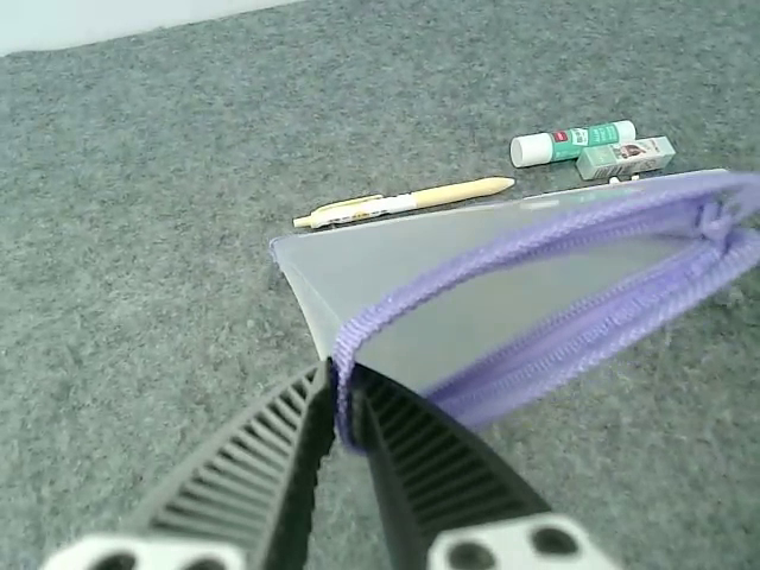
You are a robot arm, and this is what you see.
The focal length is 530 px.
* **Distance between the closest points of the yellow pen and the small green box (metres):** 0.044 metres
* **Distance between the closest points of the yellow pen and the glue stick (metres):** 0.012 metres
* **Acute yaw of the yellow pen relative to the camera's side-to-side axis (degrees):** 14 degrees
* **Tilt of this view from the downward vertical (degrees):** 31 degrees
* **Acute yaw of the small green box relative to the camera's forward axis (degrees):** 79 degrees
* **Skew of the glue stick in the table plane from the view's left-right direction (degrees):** 10 degrees
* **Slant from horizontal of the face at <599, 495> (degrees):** 0 degrees
